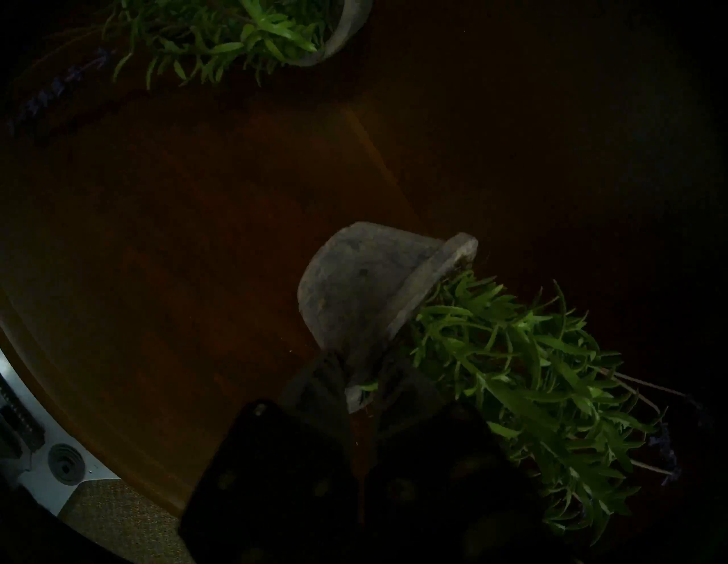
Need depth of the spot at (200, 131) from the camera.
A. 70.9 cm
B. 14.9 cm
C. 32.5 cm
B. 14.9 cm
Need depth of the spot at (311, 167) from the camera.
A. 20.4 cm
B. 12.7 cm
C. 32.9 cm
A. 20.4 cm
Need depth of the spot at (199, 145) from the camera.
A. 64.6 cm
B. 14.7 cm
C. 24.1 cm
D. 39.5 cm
B. 14.7 cm
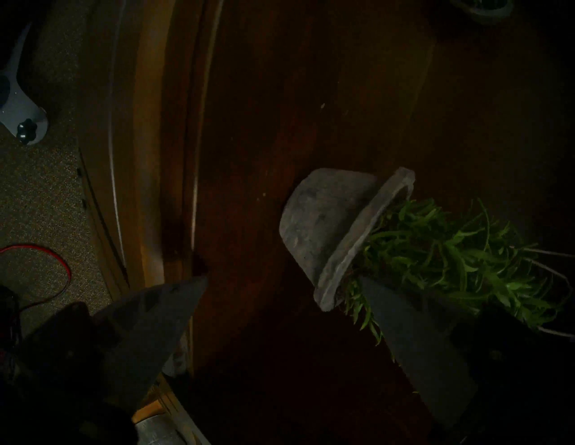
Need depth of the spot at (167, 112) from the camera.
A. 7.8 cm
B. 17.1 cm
A. 7.8 cm
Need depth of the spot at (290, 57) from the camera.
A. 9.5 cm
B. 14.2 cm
A. 9.5 cm
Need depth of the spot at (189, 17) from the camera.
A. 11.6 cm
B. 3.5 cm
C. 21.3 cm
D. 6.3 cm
D. 6.3 cm
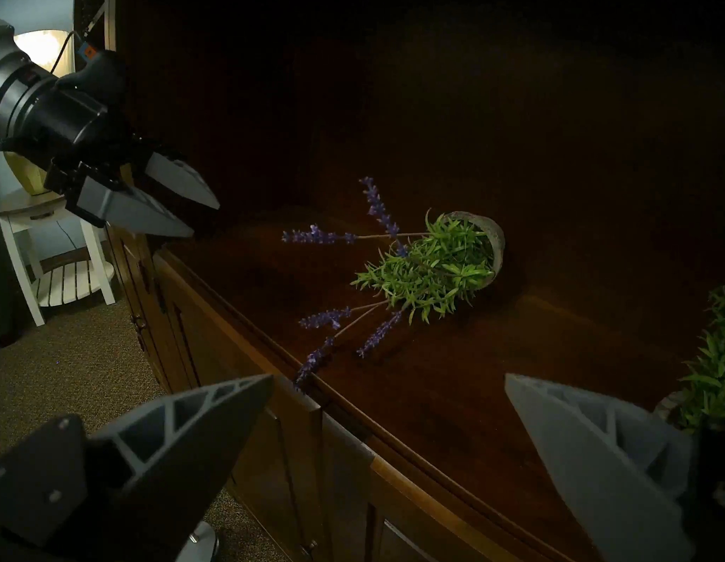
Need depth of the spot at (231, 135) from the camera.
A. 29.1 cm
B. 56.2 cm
B. 56.2 cm
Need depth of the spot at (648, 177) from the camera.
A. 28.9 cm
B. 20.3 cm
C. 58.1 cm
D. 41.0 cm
A. 28.9 cm
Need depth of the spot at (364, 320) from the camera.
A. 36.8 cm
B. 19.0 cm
A. 36.8 cm
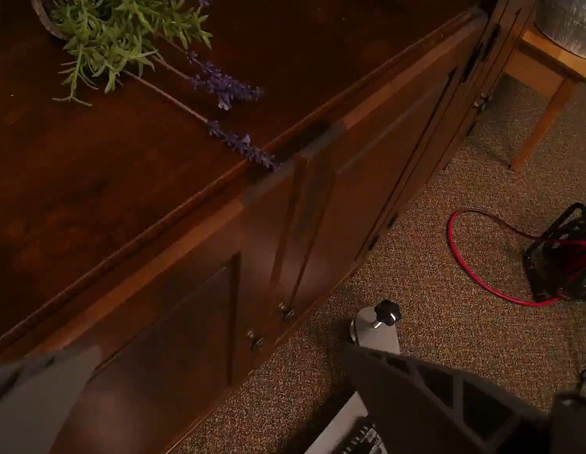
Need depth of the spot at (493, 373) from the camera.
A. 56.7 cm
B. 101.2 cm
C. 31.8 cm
B. 101.2 cm
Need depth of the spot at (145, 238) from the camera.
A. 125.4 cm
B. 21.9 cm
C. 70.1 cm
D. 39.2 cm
B. 21.9 cm
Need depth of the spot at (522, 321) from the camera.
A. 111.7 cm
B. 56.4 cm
A. 111.7 cm
